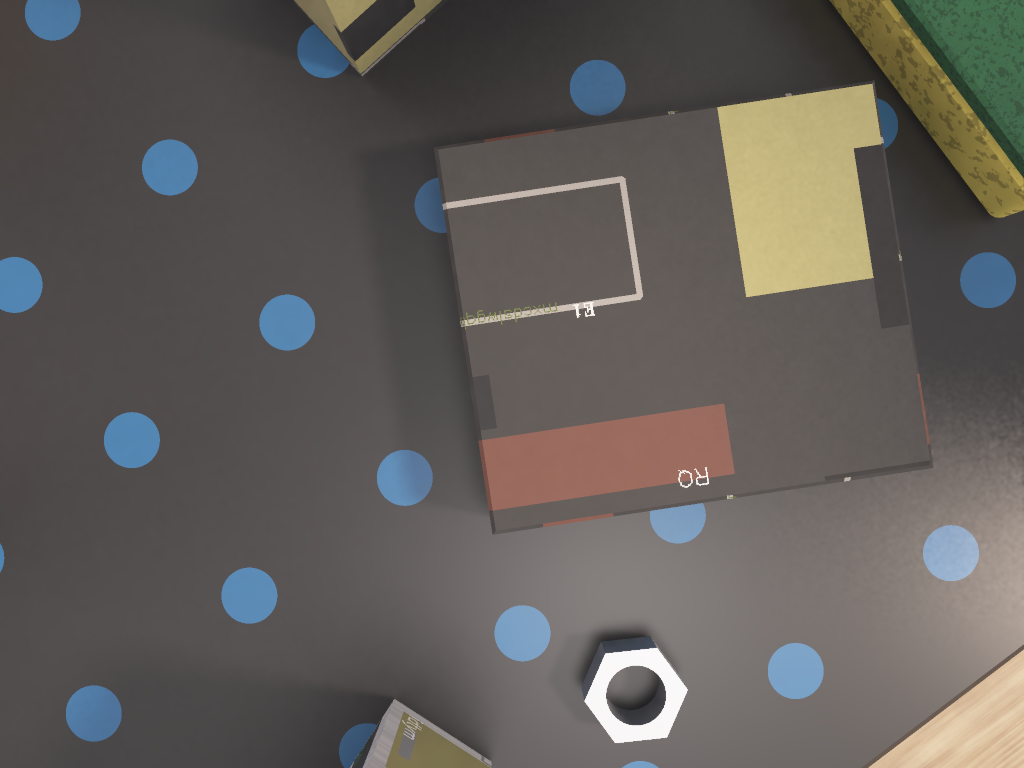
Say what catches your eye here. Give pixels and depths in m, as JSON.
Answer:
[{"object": "nut", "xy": [643, 717], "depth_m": 0.212}]

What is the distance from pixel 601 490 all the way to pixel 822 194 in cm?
7.3

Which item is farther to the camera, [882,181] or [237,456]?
[237,456]

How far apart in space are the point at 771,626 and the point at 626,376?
7.1 cm

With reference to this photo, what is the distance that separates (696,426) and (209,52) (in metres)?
0.136

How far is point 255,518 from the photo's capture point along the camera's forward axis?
0.219 m

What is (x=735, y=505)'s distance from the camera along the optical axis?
219 millimetres

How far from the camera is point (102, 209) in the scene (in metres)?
0.219

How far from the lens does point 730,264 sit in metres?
0.192

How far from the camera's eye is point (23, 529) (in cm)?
21.9

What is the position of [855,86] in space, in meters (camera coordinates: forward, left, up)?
(0.192, -0.068, 0.059)

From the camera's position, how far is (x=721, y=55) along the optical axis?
0.219 metres

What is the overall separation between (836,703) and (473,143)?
0.479ft

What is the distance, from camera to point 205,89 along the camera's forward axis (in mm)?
219

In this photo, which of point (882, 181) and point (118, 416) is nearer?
point (882, 181)

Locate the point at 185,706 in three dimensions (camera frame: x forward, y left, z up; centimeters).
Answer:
(21.9, 7.3, -7.2)

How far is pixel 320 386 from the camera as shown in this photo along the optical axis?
0.718 ft
